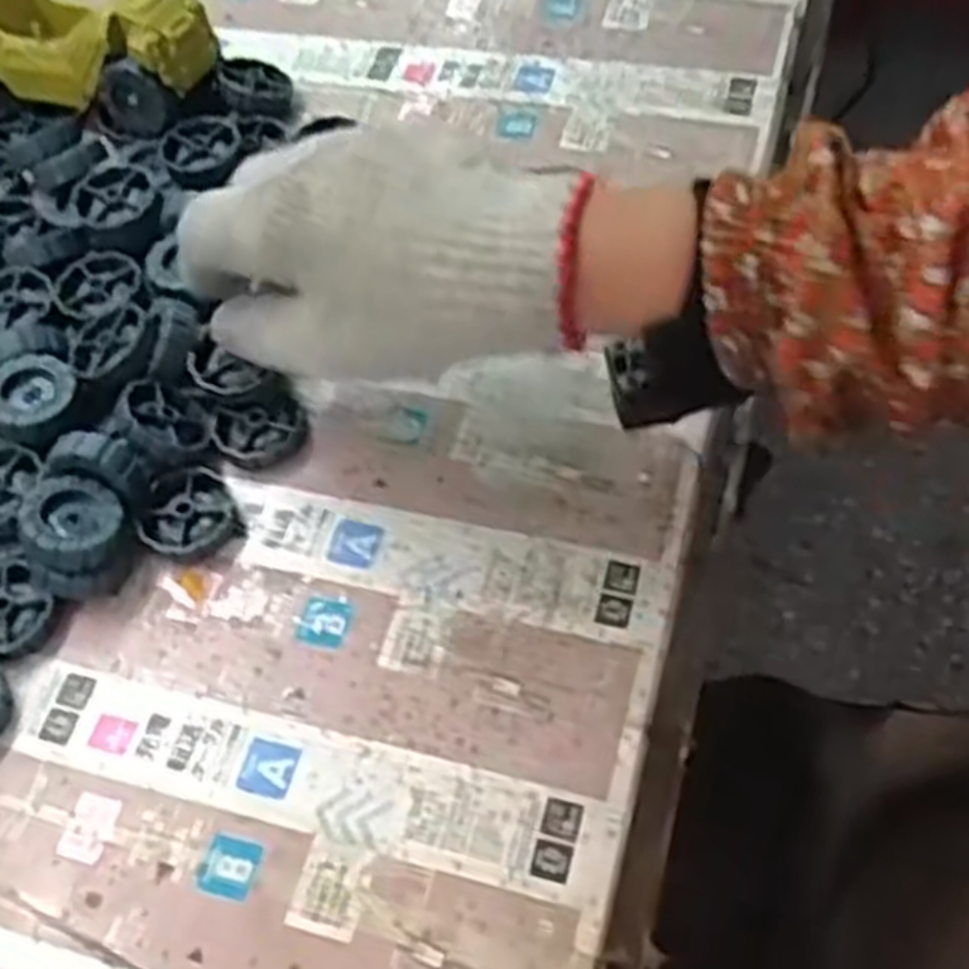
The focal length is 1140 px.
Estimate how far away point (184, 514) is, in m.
0.460
